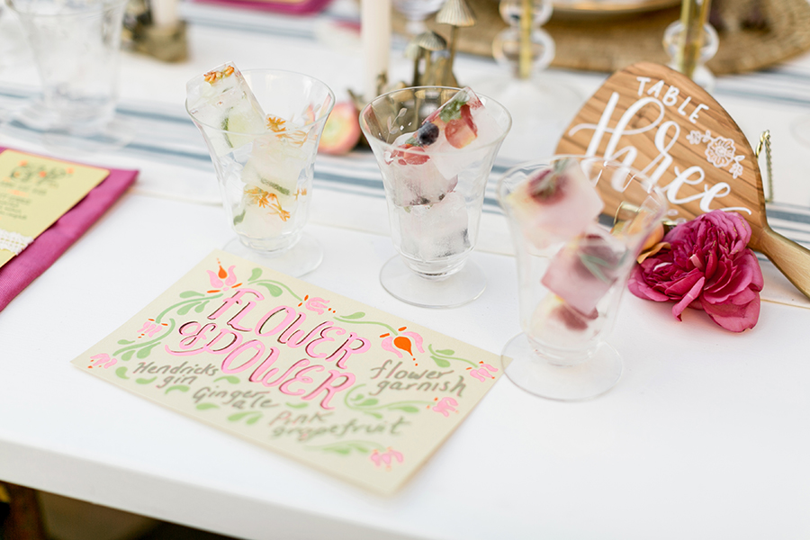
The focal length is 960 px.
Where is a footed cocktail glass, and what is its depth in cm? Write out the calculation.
Pixel: (573, 268)
Edge pixels: (555, 398), (588, 158)
Size in pixels = sqrt((588 - 555)^2 + (398 - 158)^2) = 242 px
Real size ≈ 11.9 cm
Distance = focal length * real size / size in pixels = 960 * 11.9 / 242 = 47.2 cm
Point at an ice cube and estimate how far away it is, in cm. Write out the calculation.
Pixel: (554, 203)
Edge pixels: (518, 222), (592, 184)
Size in pixels = sqrt((592 - 518)^2 + (222 - 184)^2) = 83 px
Real size ≈ 3.9 cm
Distance = focal length * real size / size in pixels = 960 * 3.9 / 83 = 45.1 cm
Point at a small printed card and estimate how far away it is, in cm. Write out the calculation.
Pixel: (296, 370)
Edge pixels: (116, 330), (469, 409)
Size in pixels = sqrt((469 - 116)^2 + (409 - 330)^2) = 362 px
Real size ≈ 18.8 cm
Distance = focal length * real size / size in pixels = 960 * 18.8 / 362 = 49.9 cm
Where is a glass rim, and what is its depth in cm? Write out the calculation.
Pixel: (601, 159)
Edge pixels: (506, 170), (662, 188)
Size in pixels = sqrt((662 - 506)^2 + (188 - 170)^2) = 157 px
Real size ≈ 7.9 cm
Distance = focal length * real size / size in pixels = 960 * 7.9 / 157 = 48.3 cm
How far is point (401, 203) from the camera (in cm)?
52.0
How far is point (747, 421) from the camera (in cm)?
48.0
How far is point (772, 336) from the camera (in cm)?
52.8
